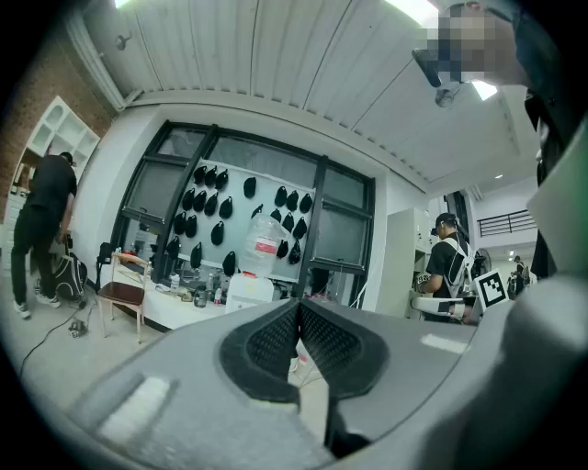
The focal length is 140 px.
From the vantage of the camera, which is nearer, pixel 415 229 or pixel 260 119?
pixel 415 229

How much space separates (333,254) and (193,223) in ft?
5.70

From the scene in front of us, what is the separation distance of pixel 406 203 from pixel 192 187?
9.899 ft

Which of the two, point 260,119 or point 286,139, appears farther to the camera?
point 286,139

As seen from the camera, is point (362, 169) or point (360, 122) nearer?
point (360, 122)

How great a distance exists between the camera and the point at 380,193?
186.0 centimetres

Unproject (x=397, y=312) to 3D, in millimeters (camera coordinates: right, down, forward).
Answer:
(1043, 865, 1153)

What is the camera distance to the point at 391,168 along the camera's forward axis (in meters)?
1.78

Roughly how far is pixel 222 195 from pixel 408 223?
2.19 meters

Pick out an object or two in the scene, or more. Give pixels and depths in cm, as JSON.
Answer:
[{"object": "dispenser", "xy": [247, 292], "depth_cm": 85.5}]

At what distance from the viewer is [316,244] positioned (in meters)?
1.71

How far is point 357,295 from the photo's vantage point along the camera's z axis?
5.885 ft

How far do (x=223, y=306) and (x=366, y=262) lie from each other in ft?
6.11

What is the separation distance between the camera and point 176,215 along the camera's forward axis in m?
1.33

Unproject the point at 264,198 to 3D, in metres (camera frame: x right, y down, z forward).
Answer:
(-0.416, -0.393, 1.654)

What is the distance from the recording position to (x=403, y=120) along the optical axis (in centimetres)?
119.5

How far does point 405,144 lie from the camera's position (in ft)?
4.97

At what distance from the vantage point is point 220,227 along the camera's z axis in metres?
1.46
